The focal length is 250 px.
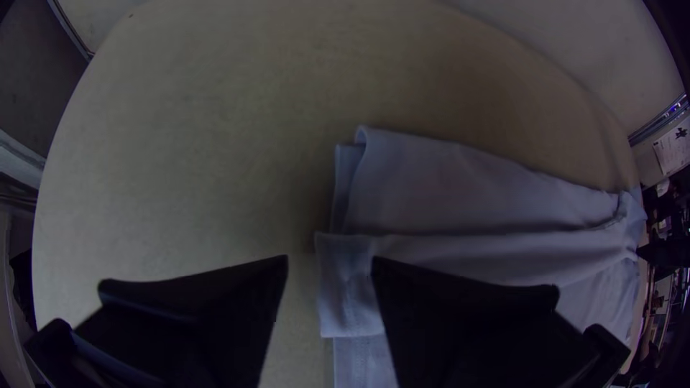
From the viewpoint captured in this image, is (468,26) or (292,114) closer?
(292,114)

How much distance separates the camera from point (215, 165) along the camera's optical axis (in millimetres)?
141

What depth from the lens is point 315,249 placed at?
128 mm

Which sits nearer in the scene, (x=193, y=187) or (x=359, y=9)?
(x=193, y=187)

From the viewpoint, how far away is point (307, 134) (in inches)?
6.04

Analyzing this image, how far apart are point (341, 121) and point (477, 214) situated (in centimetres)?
10.8

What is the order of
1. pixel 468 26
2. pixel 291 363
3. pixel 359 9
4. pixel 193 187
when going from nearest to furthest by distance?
pixel 291 363, pixel 193 187, pixel 359 9, pixel 468 26

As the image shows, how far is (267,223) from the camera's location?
135 mm

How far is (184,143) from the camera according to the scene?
14.3cm

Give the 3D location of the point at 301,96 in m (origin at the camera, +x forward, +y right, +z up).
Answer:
(0.162, -0.019, 0.070)

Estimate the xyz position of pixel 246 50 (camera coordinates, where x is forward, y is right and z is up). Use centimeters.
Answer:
(17.1, -6.9, 12.1)

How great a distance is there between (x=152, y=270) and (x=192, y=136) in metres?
0.091

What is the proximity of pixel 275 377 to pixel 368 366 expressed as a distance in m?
0.053

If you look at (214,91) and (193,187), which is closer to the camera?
(193,187)

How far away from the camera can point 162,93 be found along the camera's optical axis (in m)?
0.153

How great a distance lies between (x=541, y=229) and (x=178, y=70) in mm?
334

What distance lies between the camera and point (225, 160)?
0.468 feet

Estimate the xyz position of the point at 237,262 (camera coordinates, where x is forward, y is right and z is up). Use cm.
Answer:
(12.7, -5.0, -3.6)

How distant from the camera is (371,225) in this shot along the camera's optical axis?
129mm

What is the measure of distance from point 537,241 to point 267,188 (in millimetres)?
197

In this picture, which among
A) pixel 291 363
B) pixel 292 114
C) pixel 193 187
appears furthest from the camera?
pixel 292 114

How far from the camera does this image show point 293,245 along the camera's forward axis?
13.3cm

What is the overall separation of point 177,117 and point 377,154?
141mm
